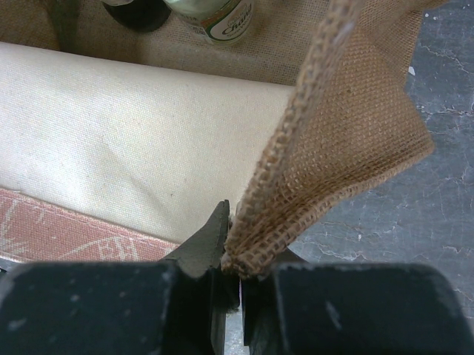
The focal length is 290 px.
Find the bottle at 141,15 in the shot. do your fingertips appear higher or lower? The fingertips are lower in the shot.
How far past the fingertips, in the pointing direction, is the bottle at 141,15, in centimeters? Looks like 19.0 cm.
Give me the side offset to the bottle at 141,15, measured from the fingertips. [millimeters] 82 mm left, roughly.
